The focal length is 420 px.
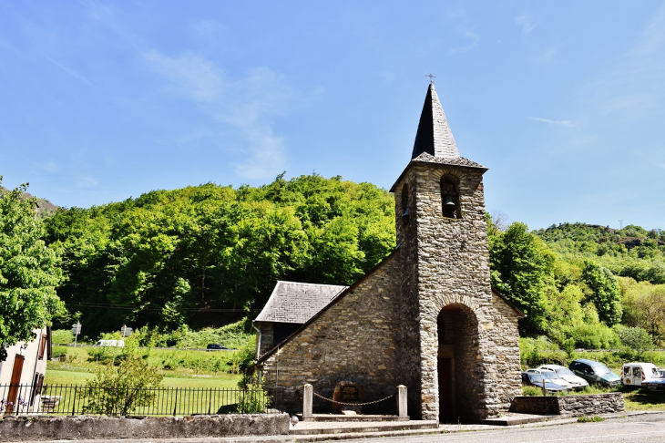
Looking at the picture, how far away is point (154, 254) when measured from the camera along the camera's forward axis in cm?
4803

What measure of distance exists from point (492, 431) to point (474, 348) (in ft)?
11.1

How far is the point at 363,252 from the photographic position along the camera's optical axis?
4253 cm

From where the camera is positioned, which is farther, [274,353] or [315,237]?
[315,237]

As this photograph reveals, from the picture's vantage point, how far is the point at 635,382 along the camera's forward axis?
20234 millimetres

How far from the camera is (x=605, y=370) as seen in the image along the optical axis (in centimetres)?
2280

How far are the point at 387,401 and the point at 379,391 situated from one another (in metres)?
0.45

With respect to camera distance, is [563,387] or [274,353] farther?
[563,387]

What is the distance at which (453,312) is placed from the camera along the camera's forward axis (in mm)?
16828

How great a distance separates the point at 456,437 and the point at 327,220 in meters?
45.9

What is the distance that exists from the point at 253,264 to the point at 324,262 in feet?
27.3

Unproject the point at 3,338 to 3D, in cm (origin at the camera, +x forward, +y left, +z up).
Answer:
(1113, 877, -312)

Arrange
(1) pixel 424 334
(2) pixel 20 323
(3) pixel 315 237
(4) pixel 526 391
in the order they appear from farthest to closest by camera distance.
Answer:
(3) pixel 315 237
(4) pixel 526 391
(1) pixel 424 334
(2) pixel 20 323

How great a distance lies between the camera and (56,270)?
13.3 m

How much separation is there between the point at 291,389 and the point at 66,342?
121 ft

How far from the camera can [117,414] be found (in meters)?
12.0

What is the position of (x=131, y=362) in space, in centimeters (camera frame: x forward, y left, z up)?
(1290, 619, -434)

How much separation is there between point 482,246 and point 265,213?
4390 cm

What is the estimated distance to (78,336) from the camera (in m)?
44.8

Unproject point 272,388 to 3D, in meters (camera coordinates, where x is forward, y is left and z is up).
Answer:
(14.80, 2.11, -5.92)

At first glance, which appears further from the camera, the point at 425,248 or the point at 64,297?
the point at 64,297

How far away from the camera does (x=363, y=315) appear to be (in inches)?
642

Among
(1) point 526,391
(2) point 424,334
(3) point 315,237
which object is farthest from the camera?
(3) point 315,237
